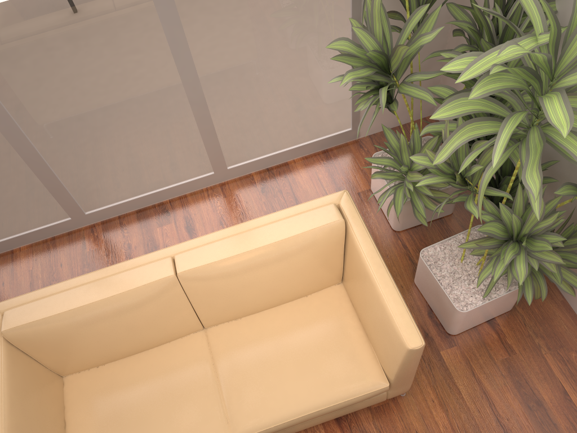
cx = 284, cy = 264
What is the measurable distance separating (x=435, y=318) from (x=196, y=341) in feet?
4.45

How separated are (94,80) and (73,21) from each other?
1.08ft

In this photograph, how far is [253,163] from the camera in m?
3.50

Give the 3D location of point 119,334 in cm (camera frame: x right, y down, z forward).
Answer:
(-78, 32, 233)

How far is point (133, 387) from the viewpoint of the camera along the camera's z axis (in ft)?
7.91

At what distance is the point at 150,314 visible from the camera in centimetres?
231

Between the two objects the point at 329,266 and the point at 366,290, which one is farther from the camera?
the point at 329,266

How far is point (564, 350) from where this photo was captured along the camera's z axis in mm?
2676

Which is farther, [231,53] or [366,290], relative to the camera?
[231,53]

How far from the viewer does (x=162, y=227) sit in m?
3.42

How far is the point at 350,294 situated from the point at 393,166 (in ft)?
2.42

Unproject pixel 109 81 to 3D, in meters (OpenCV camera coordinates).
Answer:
(-0.94, -0.98, 2.67)

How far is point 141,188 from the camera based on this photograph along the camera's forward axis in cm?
337

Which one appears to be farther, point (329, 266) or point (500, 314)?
point (500, 314)

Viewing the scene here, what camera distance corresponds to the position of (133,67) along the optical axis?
265 centimetres

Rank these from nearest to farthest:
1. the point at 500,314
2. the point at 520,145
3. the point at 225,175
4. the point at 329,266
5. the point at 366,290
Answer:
the point at 520,145 < the point at 366,290 < the point at 329,266 < the point at 500,314 < the point at 225,175

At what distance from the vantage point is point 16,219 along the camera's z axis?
10.7ft

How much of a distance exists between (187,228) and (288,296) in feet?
3.93

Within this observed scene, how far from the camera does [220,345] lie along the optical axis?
2.49 meters

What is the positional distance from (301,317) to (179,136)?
4.70ft

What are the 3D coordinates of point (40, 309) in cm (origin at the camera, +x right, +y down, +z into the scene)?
(-109, 20, 221)

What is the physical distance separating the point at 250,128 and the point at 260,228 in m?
1.17

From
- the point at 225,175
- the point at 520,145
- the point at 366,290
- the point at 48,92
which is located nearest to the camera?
the point at 520,145
